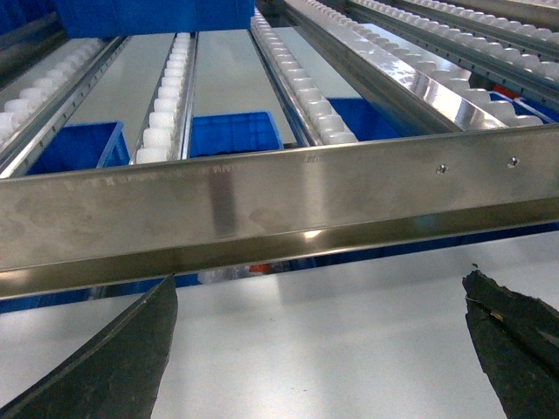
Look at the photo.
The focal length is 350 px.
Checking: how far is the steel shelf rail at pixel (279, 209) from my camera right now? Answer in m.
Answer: Looks like 0.236 m.
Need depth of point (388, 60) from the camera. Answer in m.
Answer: The depth is 0.412 m.
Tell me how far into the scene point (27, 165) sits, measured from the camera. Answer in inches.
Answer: Maybe 12.4 in.
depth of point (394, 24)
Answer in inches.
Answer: Looks like 30.4 in.
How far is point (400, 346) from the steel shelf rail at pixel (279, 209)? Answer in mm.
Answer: It's about 177 mm.
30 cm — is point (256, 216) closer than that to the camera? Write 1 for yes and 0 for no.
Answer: 1
